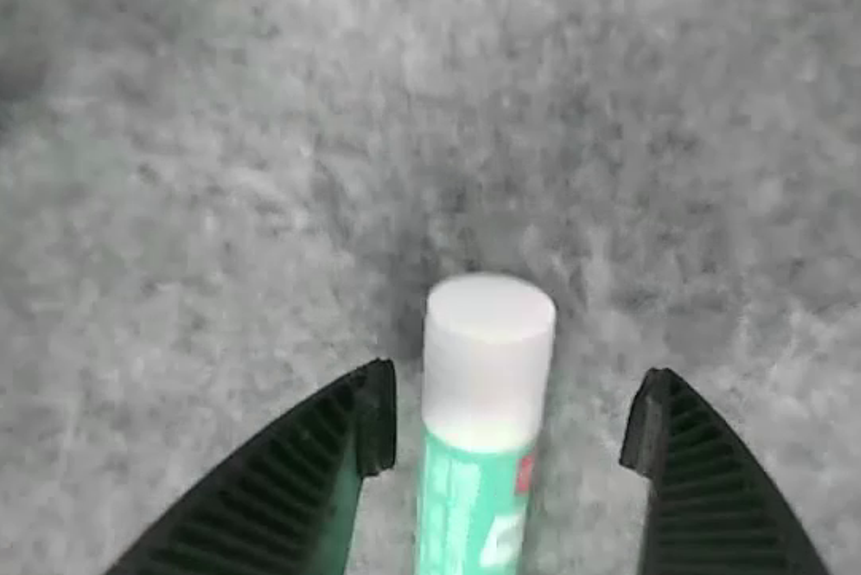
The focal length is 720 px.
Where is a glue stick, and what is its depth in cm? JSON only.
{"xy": [489, 324], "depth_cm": 10.8}
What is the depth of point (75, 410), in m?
0.13
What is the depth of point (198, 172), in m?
0.12
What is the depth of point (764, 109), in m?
0.11
